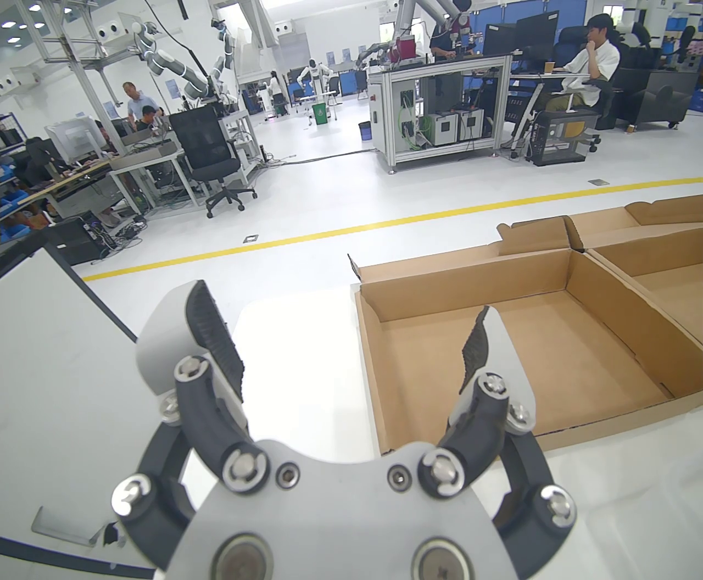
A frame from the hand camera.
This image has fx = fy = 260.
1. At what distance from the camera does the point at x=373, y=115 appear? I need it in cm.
292 cm
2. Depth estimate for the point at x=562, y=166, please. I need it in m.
2.36 m
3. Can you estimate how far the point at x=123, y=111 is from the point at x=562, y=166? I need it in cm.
557 cm
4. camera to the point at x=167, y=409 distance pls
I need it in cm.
8 cm
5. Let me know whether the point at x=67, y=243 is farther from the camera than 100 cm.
Yes
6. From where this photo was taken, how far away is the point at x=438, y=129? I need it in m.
2.59 m
